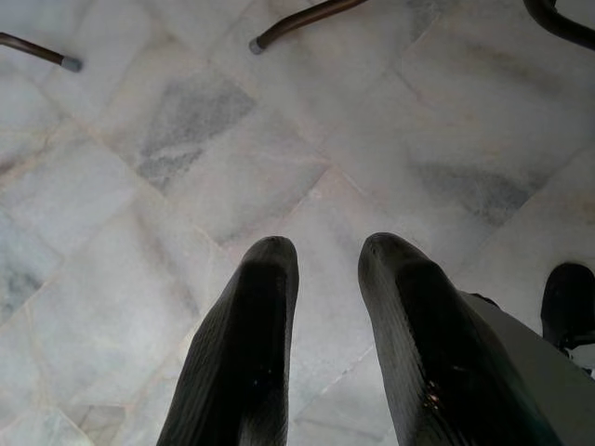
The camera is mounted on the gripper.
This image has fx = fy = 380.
What's the camera's distance to the point at (x=257, y=41)? I need it in metres. Round it.
Depth: 0.67 m.
Estimate how far the point at (x=257, y=41) lies from the point at (x=162, y=284) in the physical scene. I need it in metres. Round it.
Somewhere around 0.48 m.
Please compute the straight-line distance between the point at (x=423, y=130) and the point at (x=316, y=392). I need it in metres. Round it.
Looks like 0.49 m.
Give the depth of the point at (x=162, y=284) relative to the camera. I need it in metres. Round it.
Approximately 0.72 m.
depth from camera for the point at (x=240, y=205)
I need it in metres. Round it.
Roughly 0.70 m from the viewpoint.
Quick sanity check: the point at (x=316, y=392) more than 0.9 m out from the camera?
No
